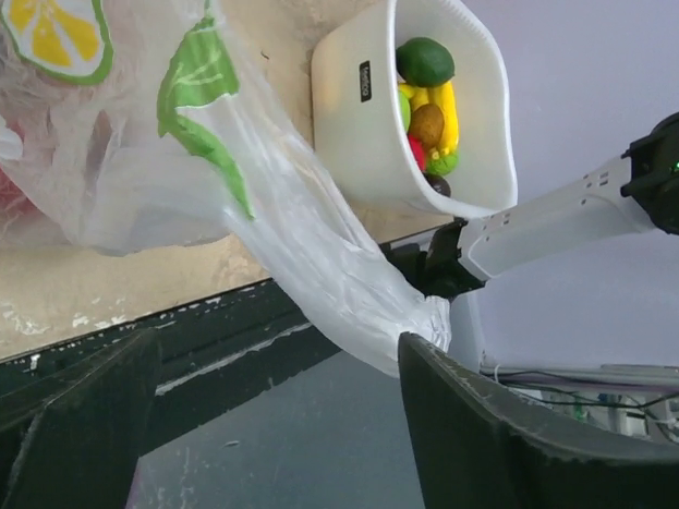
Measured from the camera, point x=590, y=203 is 45.4 centimeters away.
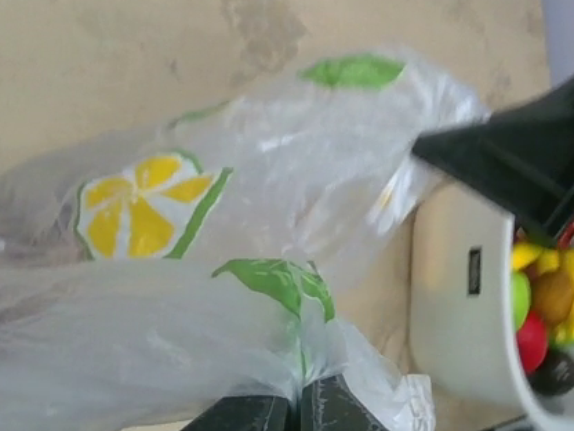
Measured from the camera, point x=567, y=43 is 88.2 centimeters away.
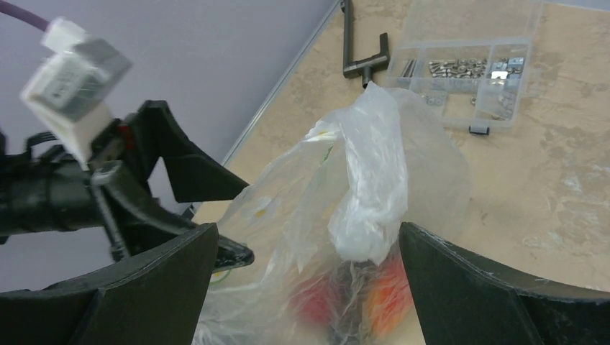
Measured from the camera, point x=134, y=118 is 23.9 centimeters away.
